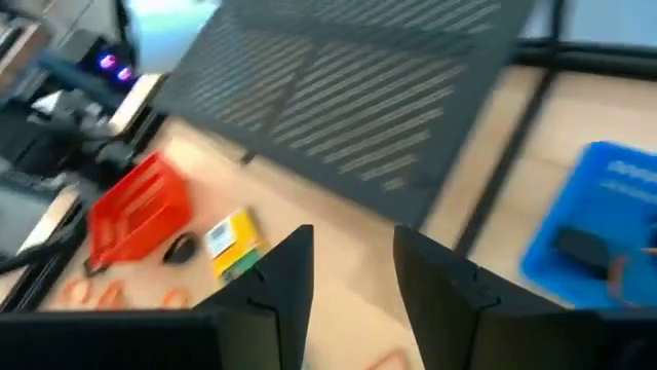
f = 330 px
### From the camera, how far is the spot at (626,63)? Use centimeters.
I'd say 28.7 cm.

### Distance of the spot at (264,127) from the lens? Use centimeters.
Its depth is about 25.9 cm.

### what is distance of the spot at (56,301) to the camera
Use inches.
22.0 in from the camera.

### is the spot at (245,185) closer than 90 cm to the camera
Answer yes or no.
yes

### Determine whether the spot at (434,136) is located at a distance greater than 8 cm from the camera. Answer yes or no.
yes

